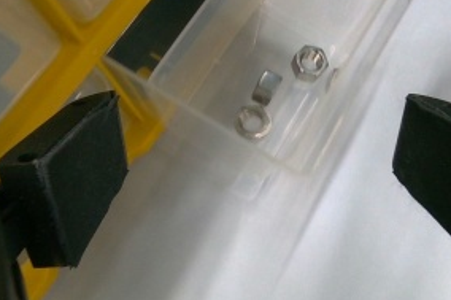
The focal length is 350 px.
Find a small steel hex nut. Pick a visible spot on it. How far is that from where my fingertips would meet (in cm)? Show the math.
Where the fingertips would meet: pixel (256, 129), depth: about 10.8 cm
Small steel hex nut: pixel (310, 61), depth: about 23.7 cm
Forward = object depth - fingertip depth = 23.7 - 10.8 = 12.9 cm
Right of the fingertips: about 4.3 cm
Down from the fingertips: about -5.3 cm
Total distance = sqrt(forward^2 + right^2 + down^2) = sqrt(12.9^2 + 4.3^2 + (-5.3)^2) = 14.6 cm
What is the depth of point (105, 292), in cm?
21.8
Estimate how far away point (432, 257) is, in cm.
23.3
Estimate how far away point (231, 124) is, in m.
0.248
